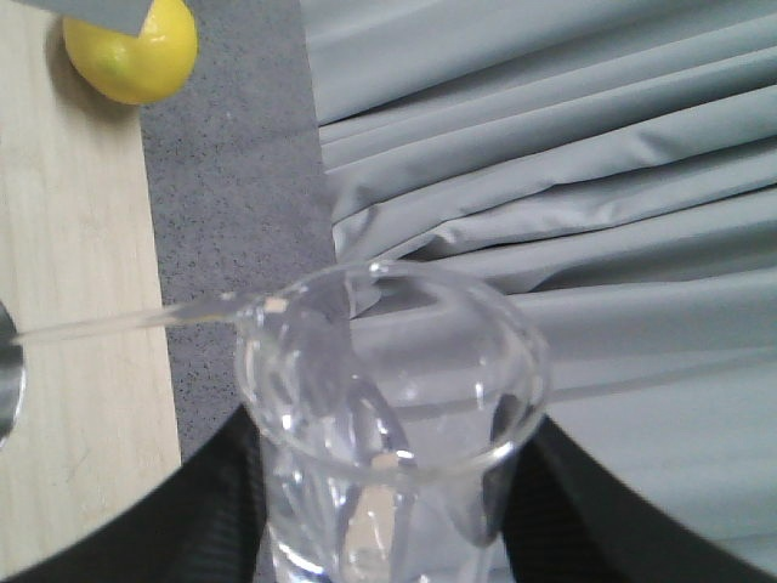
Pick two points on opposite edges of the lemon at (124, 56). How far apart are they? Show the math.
Physical size ~ 6.3 cm
Edges: (74, 66), (197, 42)
Size in pixels = sqrt((197 - 74)**2 + (66 - 42)**2) = 125 px
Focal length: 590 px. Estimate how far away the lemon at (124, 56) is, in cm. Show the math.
Distance from the camera = focal length * physical size / size in pixels = 590 * 6.3 / 125 = 29.7 cm
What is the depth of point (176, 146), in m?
0.437
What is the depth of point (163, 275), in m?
0.398
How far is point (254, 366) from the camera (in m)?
0.097
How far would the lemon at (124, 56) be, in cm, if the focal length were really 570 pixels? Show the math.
Distance from the camera = focal length * physical size / size in pixels = 570 * 6.3 / 125 = 28.7 cm
